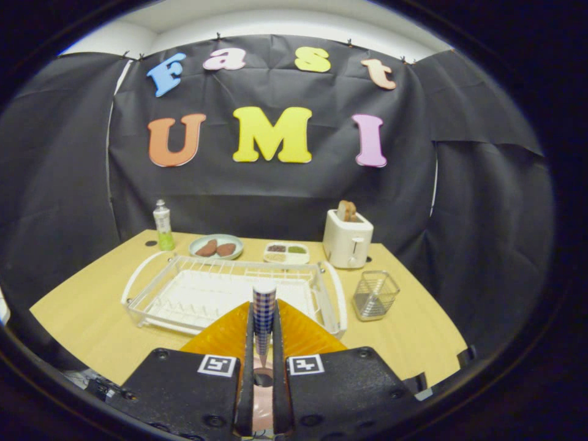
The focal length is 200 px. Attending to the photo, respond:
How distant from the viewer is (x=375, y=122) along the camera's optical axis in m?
0.809

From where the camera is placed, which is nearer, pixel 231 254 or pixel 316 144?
pixel 231 254

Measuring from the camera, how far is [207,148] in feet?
2.560

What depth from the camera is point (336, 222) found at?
2.084 feet

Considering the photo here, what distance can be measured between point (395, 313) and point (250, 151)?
2.842 ft

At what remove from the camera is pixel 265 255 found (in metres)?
0.653

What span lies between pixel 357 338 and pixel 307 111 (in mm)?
974

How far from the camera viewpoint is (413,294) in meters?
0.448

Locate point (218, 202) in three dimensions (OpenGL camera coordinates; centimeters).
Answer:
(-34.3, 9.7, -85.4)

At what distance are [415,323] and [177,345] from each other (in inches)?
20.21

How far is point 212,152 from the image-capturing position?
79.0 centimetres

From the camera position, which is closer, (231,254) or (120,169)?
(231,254)

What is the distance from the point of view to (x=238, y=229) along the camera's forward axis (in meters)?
0.901

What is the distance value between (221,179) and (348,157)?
597mm

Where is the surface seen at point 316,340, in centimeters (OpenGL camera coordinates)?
(1.4, -6.7, -8.0)

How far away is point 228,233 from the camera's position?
0.899 meters

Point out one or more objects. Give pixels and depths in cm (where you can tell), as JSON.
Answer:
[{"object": "white toaster", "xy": [348, 240], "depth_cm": 59.6}, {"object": "small divided tray", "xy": [286, 252], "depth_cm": 69.1}, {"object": "orange ribbed plate", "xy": [305, 335], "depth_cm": 8.5}, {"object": "table", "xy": [87, 312]}, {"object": "small wire basket", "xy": [374, 296]}, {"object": "white dish rack", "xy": [228, 293], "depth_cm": 42.6}]

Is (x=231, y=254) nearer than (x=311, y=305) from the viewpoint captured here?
No
